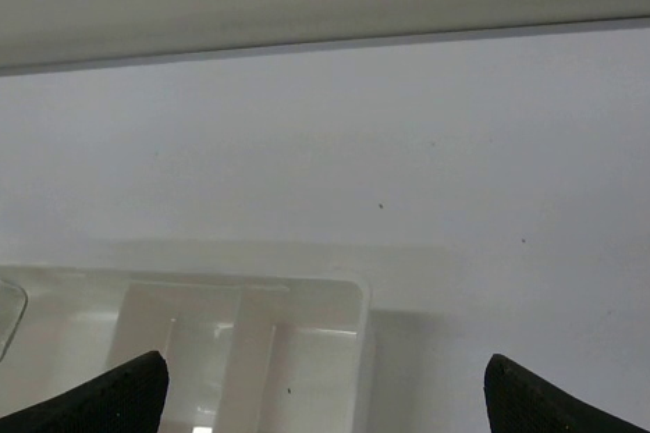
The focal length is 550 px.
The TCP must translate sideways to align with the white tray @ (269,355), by 5.0 cm to the left.
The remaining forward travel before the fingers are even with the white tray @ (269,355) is 14.0 cm.
